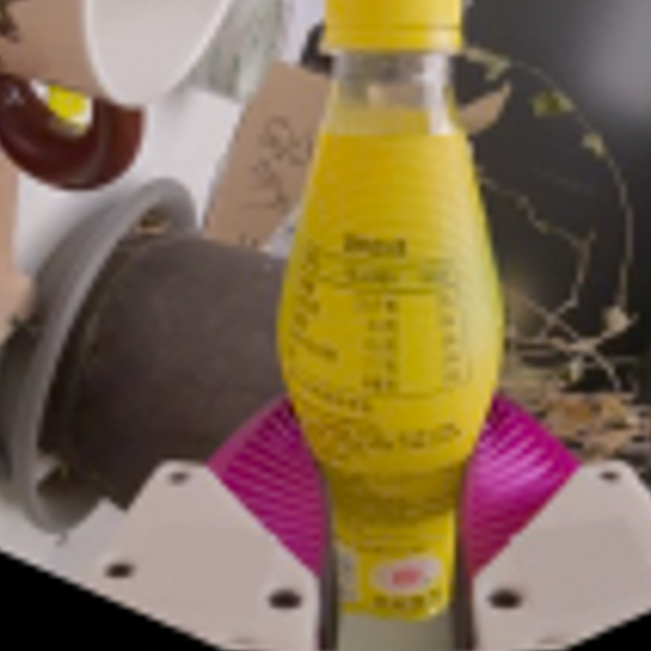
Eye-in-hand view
Q: Which of the two, pixel (33, 132) or pixel (617, 279), is further from the camera?
A: Pixel (617, 279).
Q: Straight-line distance, pixel (383, 629) to pixel (396, 580)?
A: 159.2 inches.
Q: Distance of pixel (494, 144) from the lens?
A: 86.8 inches.
Q: Measure how far pixel (33, 132) and pixel (617, 279) are from each other.
A: 112.5 inches.
